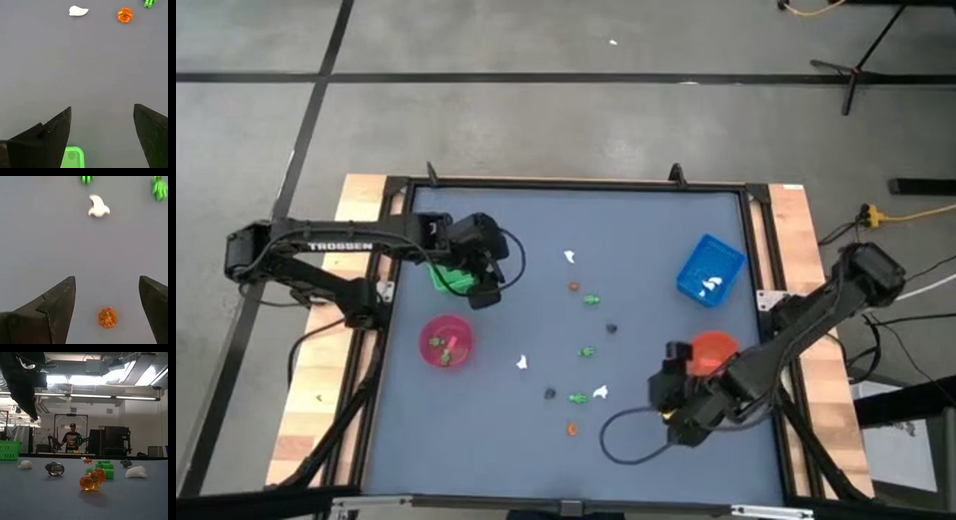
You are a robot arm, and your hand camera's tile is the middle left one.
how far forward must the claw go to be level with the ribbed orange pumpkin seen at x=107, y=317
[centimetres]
4.1
